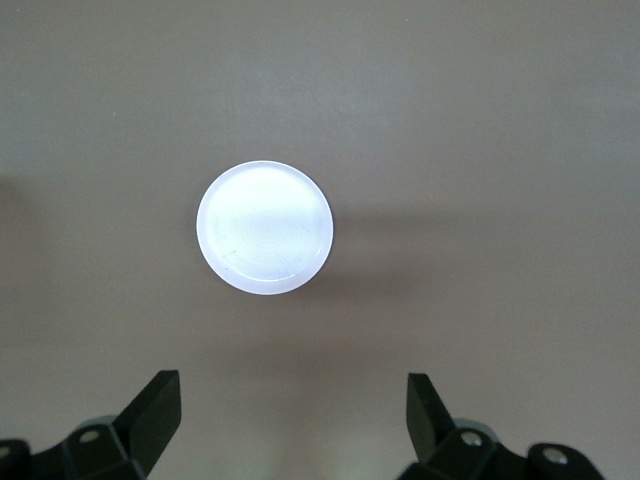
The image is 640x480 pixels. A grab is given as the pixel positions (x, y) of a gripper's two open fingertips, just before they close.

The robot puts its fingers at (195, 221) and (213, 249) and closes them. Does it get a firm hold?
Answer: No

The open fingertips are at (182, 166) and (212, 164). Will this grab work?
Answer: No

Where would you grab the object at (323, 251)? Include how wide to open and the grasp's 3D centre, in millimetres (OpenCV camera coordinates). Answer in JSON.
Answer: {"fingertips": [[280, 271], [289, 299]], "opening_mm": 44, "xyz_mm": [-53, 63, 553]}

